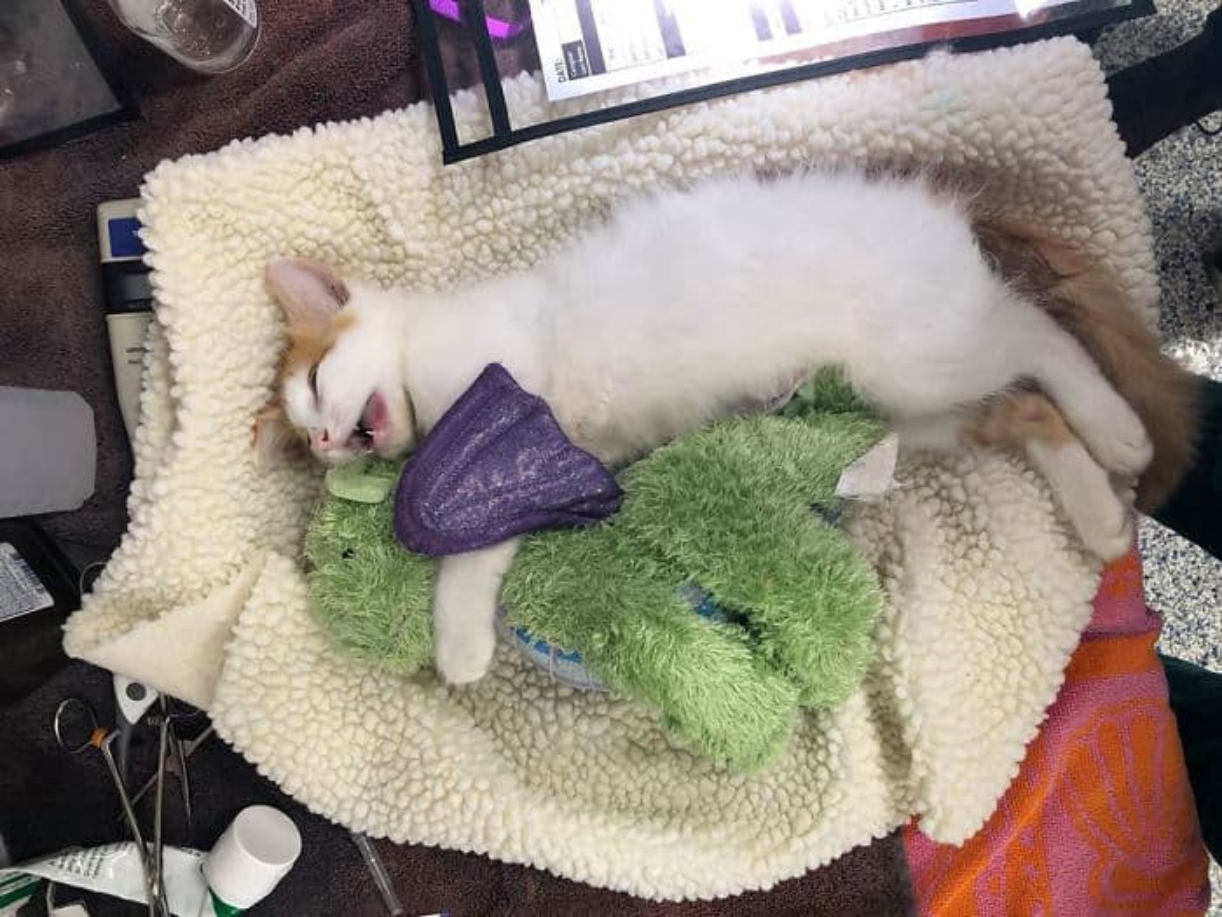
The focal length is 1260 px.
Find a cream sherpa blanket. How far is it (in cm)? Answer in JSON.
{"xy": [512, 722], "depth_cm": 65.4}
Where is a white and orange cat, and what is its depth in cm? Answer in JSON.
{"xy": [714, 348], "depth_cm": 58.3}
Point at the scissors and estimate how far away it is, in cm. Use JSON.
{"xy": [103, 739], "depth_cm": 64.7}
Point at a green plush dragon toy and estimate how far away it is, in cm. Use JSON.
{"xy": [657, 579], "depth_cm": 55.9}
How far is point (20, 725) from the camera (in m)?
0.664
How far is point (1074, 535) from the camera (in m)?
0.619
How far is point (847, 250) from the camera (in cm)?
57.1
